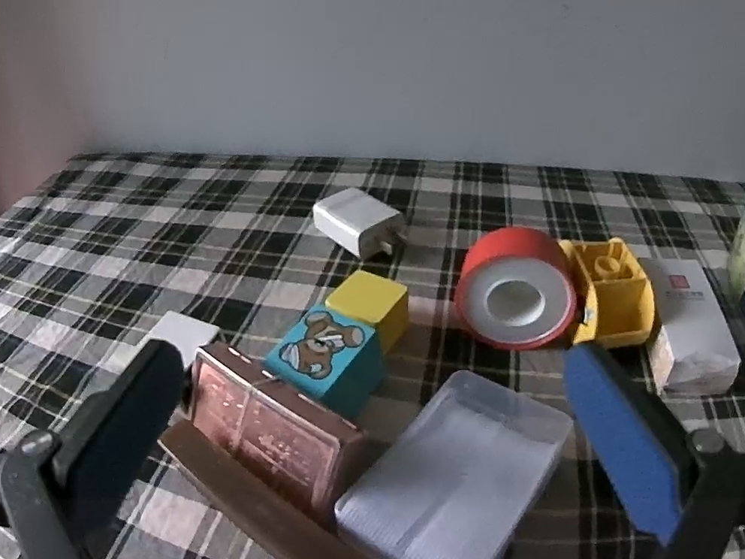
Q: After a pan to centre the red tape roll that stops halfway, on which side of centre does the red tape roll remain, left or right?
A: right
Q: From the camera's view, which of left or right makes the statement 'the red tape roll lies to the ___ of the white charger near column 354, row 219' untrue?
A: left
